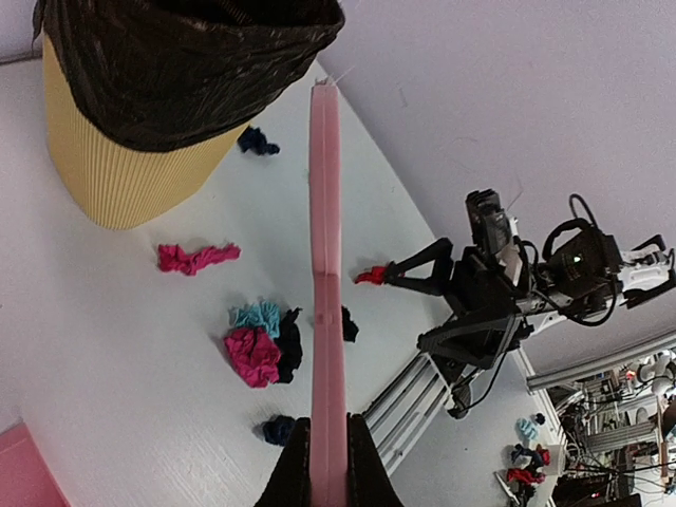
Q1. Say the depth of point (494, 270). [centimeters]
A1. about 31.9 centimeters

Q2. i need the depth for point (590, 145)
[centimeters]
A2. about 53.9 centimeters

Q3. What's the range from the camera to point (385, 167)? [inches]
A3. about 30.7 inches

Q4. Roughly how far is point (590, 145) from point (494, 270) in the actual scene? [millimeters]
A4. about 458 millimeters

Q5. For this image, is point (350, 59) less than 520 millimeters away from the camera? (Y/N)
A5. N

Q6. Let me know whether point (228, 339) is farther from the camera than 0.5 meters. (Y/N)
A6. N

